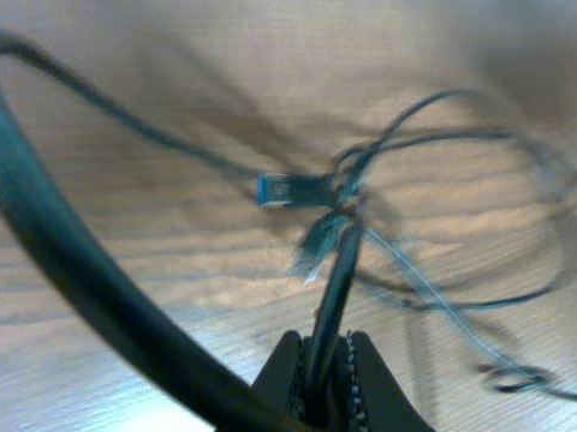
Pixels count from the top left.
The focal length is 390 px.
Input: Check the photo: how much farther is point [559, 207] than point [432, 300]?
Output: 2.1 in.
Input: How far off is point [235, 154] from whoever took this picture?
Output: 8.8 in.
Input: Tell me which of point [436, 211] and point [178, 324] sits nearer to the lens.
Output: Point [178, 324].
